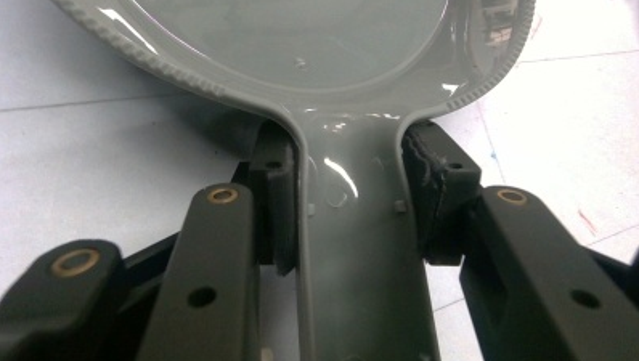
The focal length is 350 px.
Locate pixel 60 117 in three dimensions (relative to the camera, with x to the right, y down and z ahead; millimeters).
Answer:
(-75, -18, 101)

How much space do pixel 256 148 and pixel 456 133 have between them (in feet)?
0.308

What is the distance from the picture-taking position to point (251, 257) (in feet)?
0.207

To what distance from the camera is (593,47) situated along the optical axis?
0.189m

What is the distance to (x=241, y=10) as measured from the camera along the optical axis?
0.396ft

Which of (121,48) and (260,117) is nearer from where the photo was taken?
(121,48)

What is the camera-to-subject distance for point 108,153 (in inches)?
4.04

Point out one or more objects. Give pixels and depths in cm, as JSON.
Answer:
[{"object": "dustpan", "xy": [305, 48], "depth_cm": 12.8}]

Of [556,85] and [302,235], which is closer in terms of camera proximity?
[302,235]

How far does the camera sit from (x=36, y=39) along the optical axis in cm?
10.3

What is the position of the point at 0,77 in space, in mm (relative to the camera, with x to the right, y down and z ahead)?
(-89, -29, 98)

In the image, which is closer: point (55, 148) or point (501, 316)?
point (501, 316)

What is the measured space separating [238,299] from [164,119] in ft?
0.252

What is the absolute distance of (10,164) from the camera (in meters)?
0.095

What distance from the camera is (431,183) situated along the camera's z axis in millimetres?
85

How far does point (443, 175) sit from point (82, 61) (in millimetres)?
110

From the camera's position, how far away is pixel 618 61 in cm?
19.4

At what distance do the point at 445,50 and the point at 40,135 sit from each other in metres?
0.144
